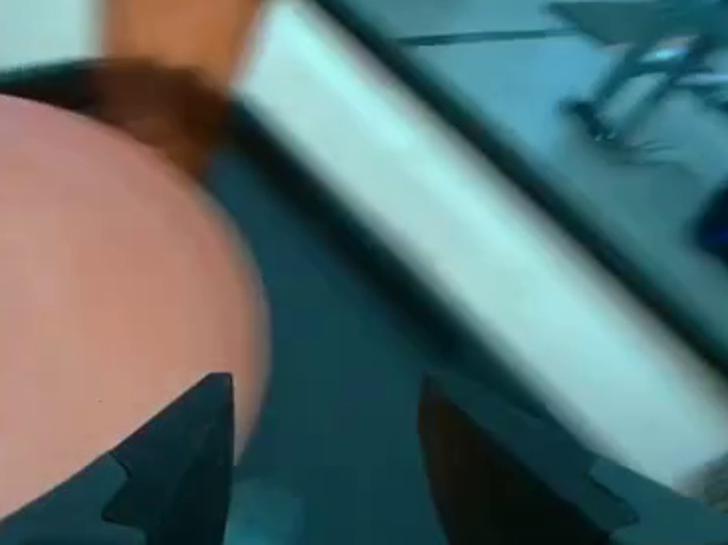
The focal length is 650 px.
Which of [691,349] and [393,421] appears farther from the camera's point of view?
[691,349]

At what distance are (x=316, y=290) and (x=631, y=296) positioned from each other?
20.0cm

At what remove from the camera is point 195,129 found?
321mm

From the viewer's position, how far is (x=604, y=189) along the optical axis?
2220 mm

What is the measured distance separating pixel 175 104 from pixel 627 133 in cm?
247.7

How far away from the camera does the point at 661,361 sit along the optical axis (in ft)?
1.236

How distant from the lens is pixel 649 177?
2362 mm

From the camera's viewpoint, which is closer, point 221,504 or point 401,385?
point 221,504

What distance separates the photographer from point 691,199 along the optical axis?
2346mm

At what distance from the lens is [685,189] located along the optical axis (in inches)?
93.84

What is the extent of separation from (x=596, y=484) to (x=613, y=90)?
2.802 metres

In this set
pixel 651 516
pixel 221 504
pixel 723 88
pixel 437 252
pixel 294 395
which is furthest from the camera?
pixel 723 88

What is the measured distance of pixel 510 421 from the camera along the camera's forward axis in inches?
3.39

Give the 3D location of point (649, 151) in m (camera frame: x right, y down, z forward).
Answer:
(1.007, -0.433, 2.485)

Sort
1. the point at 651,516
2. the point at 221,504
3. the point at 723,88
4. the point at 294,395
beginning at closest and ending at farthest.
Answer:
the point at 651,516 < the point at 221,504 < the point at 294,395 < the point at 723,88

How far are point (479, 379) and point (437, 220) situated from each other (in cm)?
11.2

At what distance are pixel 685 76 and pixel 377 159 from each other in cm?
261.5

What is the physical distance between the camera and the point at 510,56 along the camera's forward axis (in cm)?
264.2

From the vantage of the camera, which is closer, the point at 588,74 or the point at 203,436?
the point at 203,436

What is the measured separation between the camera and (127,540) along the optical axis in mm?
51

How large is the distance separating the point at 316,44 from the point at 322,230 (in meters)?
0.205

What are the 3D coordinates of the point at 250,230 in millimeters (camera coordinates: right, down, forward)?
(-61, -22, 335)

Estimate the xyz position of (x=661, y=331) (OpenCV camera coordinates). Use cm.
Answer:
(16.7, 3.4, 39.4)
